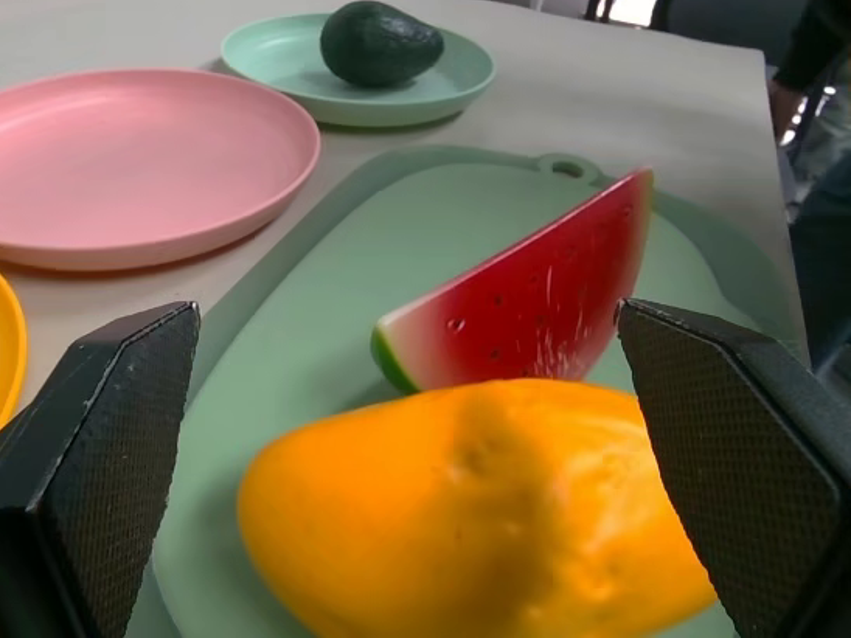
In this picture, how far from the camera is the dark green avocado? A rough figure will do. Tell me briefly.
Looks like 389 mm.
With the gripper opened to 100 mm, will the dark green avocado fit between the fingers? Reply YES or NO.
YES
